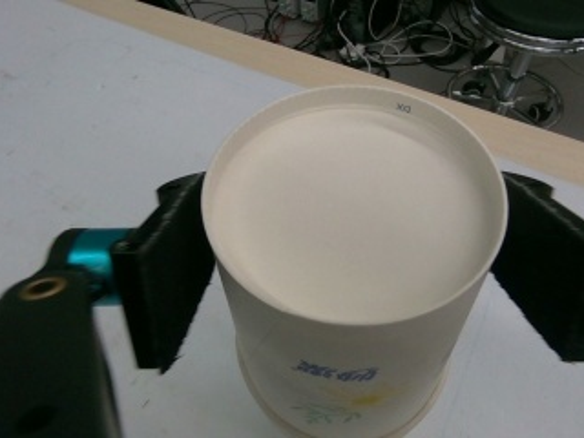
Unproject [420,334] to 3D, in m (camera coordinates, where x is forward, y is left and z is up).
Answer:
(0.076, -0.025, -0.023)

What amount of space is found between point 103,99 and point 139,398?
28.6 centimetres

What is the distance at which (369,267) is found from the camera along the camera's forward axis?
8.3 cm

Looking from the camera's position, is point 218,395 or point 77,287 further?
point 218,395

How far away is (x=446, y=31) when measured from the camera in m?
1.532

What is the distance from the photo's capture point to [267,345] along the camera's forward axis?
0.087 meters

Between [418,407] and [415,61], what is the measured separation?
1.544 metres

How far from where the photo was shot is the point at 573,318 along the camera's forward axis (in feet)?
0.250

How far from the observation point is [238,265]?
83mm

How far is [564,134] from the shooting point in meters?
1.238

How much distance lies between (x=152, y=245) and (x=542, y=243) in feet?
0.272

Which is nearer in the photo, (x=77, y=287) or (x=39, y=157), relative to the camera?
(x=77, y=287)

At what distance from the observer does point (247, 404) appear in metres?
0.220

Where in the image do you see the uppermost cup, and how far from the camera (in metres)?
[353, 236], 0.087 metres

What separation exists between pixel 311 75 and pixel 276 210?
349mm

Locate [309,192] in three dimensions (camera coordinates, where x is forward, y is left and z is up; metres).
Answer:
(0.094, -0.004, 0.006)

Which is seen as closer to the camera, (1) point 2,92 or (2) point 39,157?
(2) point 39,157

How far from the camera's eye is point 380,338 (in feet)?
0.239
